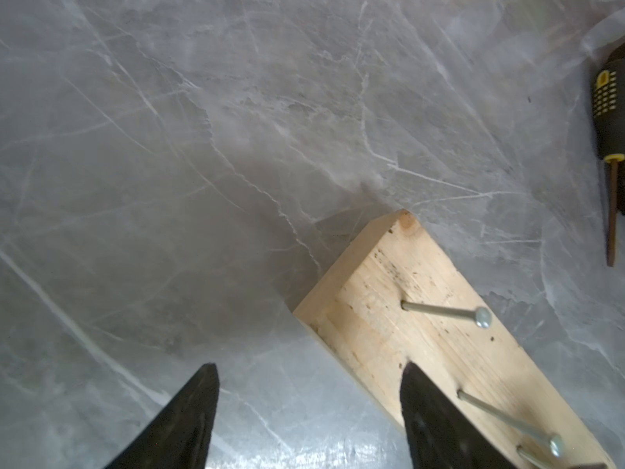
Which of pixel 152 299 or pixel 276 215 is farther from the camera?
pixel 276 215

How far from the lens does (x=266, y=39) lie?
0.18 m

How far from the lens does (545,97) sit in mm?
258

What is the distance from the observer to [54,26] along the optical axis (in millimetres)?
139

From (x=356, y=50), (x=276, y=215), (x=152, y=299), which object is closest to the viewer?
(x=152, y=299)

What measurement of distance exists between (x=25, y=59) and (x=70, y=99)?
0.089ft

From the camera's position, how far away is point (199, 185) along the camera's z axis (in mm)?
150

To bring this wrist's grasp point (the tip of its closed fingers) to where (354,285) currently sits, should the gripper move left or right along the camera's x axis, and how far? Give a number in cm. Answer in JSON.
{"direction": "right", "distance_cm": 2.1}

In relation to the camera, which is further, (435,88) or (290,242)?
(435,88)

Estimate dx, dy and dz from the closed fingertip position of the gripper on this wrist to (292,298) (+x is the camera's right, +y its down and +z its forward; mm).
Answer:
(-10, -14, 62)

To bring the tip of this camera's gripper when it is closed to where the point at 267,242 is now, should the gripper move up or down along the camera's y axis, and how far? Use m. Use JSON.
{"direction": "up", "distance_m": 0.045}

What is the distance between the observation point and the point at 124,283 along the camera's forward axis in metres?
0.13

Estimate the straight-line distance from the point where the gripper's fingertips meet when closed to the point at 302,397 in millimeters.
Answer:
68

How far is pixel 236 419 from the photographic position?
14.0 cm

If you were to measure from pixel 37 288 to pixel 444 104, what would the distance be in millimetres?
285

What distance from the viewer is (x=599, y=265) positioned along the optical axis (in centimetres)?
24.8

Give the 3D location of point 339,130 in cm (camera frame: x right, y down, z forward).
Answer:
(1.8, -6.8, 18.3)

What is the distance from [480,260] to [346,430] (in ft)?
0.49

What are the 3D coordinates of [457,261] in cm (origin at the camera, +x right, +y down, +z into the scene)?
(10.8, 1.9, 19.9)

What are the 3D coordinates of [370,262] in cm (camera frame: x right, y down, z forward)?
(2.9, 1.3, 13.2)

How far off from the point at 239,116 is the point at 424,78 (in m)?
0.15

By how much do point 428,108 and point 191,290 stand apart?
21.2cm

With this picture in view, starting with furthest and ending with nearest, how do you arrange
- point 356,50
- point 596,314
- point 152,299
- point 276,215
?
point 596,314 → point 356,50 → point 276,215 → point 152,299

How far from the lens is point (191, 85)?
156 mm

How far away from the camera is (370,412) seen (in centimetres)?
16.3

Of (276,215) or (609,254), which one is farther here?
(609,254)

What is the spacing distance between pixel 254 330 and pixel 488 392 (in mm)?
130
